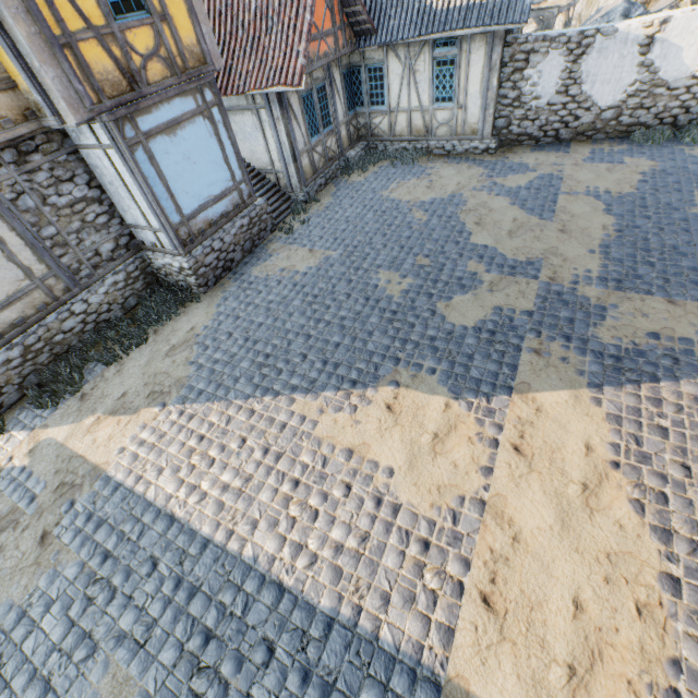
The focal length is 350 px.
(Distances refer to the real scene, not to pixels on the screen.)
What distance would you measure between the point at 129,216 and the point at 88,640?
324 inches

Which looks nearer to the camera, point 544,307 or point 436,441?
point 436,441

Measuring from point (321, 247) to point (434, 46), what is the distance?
301 inches

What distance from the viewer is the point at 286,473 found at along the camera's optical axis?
5.38 m

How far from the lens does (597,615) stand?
374cm

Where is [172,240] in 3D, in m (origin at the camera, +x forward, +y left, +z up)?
(8.32, 4.20, 2.59)

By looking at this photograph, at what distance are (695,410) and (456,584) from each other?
431 centimetres

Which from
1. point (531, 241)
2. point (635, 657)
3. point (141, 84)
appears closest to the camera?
point (635, 657)

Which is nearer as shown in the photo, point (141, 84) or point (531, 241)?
point (141, 84)

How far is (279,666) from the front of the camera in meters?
3.85

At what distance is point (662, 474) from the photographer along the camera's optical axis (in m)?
4.56

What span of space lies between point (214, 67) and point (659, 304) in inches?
423

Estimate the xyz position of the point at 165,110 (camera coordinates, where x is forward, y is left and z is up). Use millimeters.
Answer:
(7371, 3881, 5033)

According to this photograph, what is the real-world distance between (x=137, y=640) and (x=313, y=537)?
235 cm

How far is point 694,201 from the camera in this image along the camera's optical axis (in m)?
8.54

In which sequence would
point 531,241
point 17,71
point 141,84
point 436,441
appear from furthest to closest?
point 531,241 > point 141,84 > point 17,71 > point 436,441

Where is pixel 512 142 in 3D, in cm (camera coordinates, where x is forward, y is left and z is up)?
(1233, -576, 730)

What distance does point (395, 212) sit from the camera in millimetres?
10516

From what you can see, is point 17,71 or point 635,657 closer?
point 635,657

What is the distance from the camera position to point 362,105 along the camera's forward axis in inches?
520

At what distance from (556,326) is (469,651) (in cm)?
529

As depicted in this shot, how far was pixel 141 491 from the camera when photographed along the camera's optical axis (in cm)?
555

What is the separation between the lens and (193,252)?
8.62m
